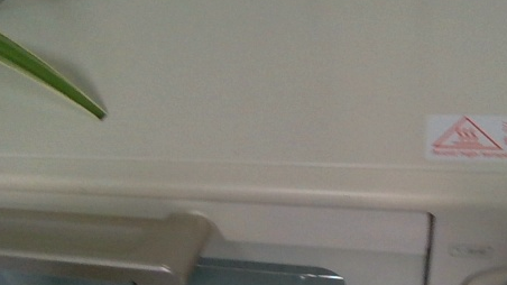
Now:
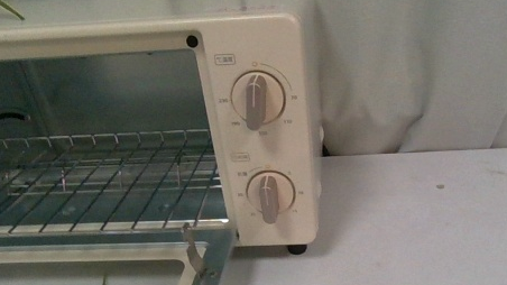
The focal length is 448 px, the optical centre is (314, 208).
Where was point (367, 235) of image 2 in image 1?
out of view
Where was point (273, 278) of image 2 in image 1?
out of view
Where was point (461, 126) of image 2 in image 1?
out of view
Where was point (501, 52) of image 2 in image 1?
out of view
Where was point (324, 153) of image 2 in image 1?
hidden
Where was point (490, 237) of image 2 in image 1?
out of view
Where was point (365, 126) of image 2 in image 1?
out of view
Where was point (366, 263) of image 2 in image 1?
out of view
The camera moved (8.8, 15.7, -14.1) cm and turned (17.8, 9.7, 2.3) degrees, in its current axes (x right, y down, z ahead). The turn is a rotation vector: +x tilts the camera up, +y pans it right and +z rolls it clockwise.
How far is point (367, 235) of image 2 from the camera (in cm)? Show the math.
Same point in image 1: out of view, so can't triangulate
Depth by eye: about 42.4 cm
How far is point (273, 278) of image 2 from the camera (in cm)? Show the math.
Same point in image 1: out of view, so can't triangulate
Depth by eye: about 37.7 cm
